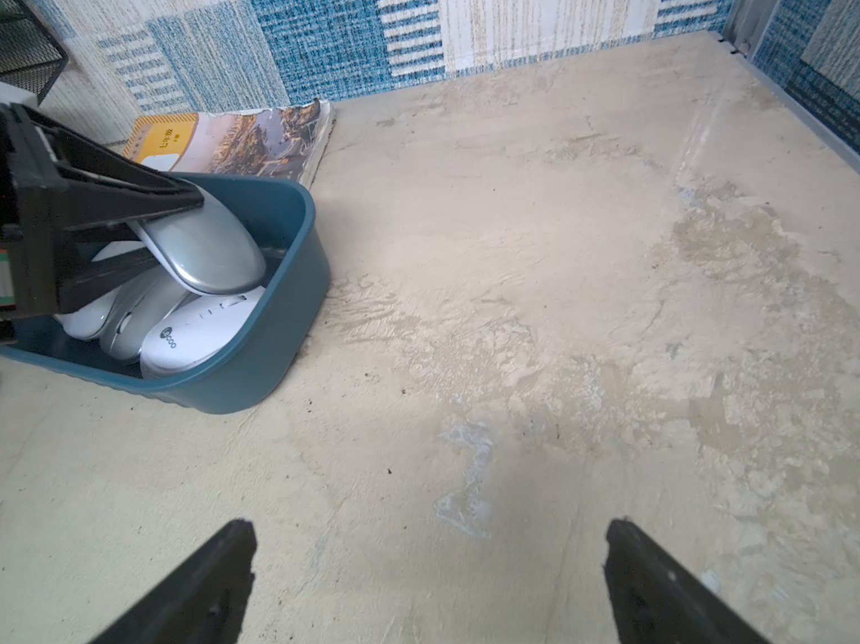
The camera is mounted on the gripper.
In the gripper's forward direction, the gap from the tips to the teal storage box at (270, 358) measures 6 inches.
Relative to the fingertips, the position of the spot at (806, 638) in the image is lower.
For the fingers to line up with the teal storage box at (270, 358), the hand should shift 4 inches left.
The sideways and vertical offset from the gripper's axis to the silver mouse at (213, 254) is 5 inches left and 1 inch up.
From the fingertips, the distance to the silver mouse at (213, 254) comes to 9 inches.
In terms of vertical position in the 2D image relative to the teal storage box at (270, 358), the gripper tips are further down.
